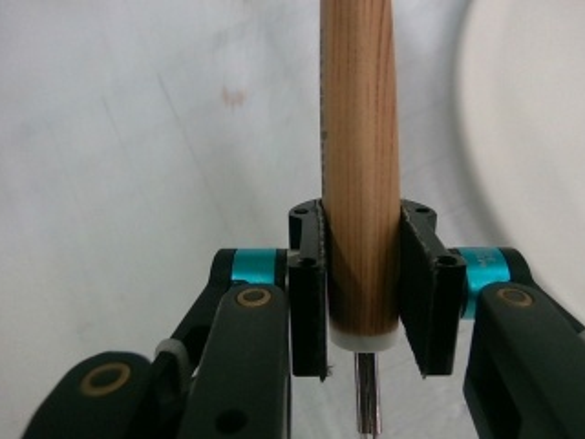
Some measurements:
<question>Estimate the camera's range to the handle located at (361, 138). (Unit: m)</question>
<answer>0.087 meters</answer>
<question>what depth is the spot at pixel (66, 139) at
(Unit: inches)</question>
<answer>6.5 inches</answer>
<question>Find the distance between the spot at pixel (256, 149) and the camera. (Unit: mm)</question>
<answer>157 millimeters</answer>
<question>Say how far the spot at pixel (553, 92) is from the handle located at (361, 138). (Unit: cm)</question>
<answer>9.9 centimeters</answer>
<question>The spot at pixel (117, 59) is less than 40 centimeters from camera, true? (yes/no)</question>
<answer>Yes</answer>
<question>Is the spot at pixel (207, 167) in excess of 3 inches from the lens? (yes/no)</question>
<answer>Yes</answer>
